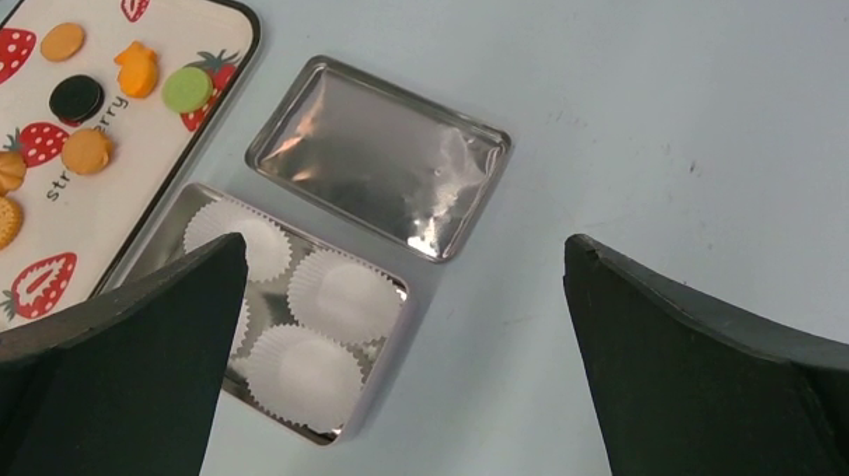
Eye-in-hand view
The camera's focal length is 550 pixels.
Would an arrow drawn from the gripper pointing toward the green disc aim to the left or right?
(A) left
(B) right
A

Moving the green disc which way, left or right, would make it less off-centre in the picture?
(A) right
(B) left
A

